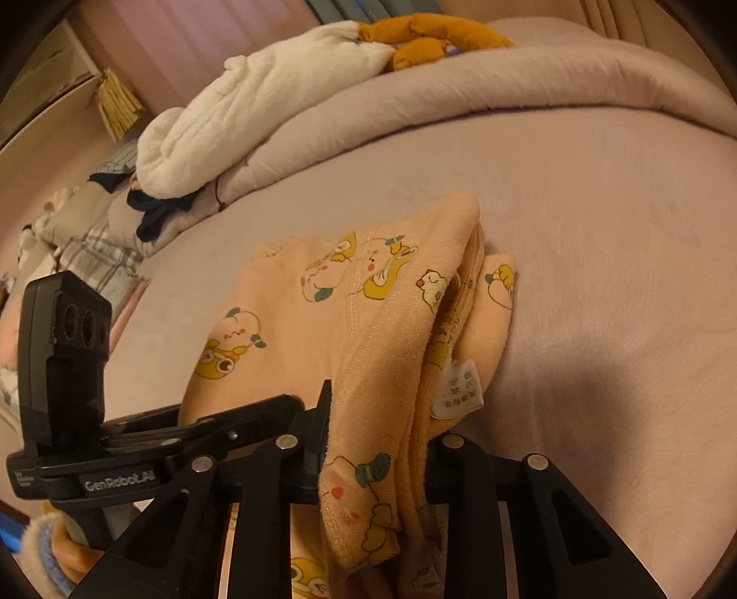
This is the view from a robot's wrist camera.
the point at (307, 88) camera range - 32 centimetres
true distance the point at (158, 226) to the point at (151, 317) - 33 centimetres
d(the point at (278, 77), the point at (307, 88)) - 5 centimetres
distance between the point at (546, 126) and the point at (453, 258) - 23 centimetres
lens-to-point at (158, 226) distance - 52 centimetres
